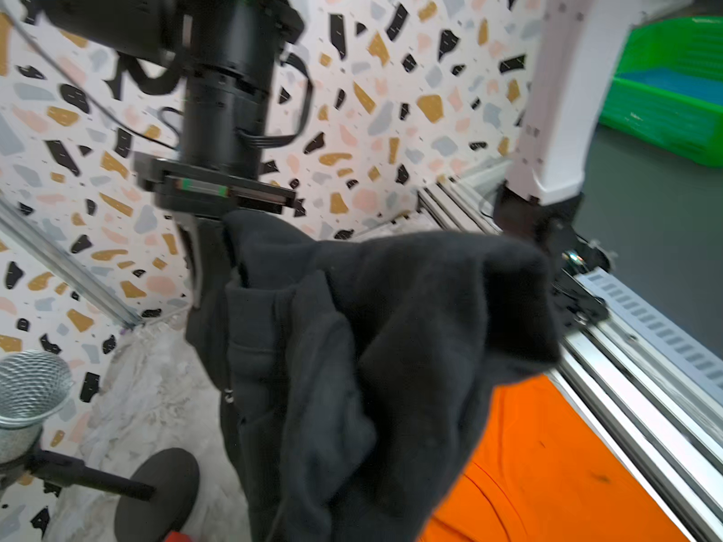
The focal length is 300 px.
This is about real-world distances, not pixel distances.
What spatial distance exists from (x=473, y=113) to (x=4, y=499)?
945mm

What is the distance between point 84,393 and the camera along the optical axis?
0.526 metres

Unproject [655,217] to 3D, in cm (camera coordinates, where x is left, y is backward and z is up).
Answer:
(-44.8, -50.1, 7.7)

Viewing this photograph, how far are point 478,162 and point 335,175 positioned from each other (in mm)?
319

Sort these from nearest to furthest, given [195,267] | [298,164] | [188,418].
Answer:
[195,267]
[188,418]
[298,164]

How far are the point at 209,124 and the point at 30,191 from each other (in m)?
0.576

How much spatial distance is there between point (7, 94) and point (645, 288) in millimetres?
936

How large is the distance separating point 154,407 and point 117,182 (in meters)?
0.381

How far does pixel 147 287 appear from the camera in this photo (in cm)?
64.9

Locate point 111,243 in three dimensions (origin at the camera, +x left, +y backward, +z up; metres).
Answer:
(0.504, -0.575, 0.052)

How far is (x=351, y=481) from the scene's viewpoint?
0.074 metres

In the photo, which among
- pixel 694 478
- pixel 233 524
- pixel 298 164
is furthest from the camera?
pixel 298 164

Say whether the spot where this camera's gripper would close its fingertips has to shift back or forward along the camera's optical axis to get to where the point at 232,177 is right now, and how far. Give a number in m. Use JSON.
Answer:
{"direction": "forward", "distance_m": 0.095}

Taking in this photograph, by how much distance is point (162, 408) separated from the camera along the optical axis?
1.534 ft

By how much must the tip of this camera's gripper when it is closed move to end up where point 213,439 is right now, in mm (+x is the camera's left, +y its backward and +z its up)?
(206, -318, -172)

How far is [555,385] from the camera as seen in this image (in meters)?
0.369

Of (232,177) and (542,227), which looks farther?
(542,227)

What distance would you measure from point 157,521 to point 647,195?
83.5cm

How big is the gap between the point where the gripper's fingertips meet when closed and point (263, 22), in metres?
0.223

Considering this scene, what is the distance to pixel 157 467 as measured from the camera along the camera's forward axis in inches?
15.08

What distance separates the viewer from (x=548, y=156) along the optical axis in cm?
33.0

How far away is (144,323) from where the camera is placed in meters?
0.677

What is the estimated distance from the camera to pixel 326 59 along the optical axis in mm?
496

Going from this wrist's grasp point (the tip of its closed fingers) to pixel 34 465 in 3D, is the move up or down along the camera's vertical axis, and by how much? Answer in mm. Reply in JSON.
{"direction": "down", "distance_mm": 110}

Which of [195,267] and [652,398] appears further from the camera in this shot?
[652,398]

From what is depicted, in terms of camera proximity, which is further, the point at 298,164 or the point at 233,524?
the point at 298,164

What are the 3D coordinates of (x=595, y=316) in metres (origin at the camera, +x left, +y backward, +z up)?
(-0.295, -0.406, -0.054)
